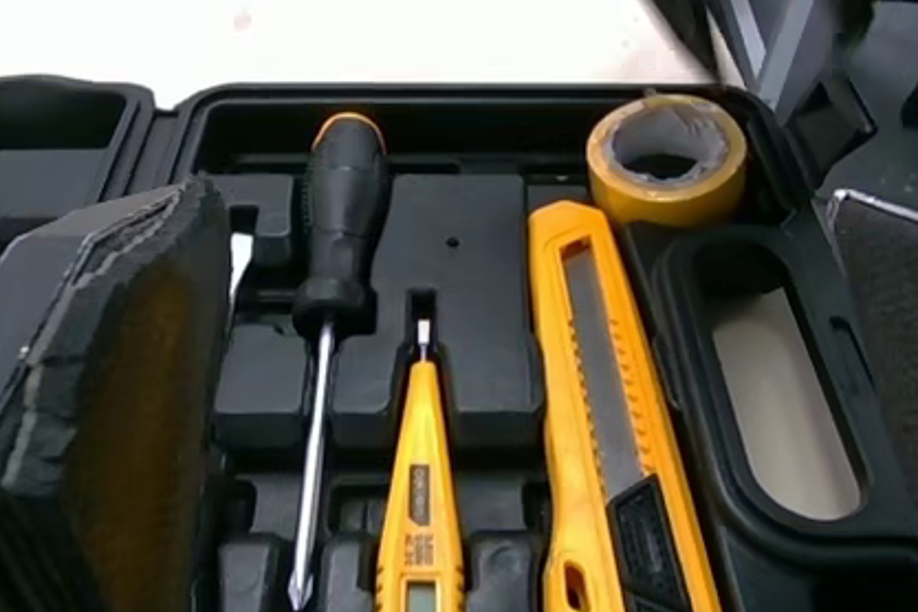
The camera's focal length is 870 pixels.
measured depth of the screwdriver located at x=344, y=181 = 25 cm
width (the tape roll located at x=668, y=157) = 4 cm
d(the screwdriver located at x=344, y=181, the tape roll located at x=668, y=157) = 10 cm
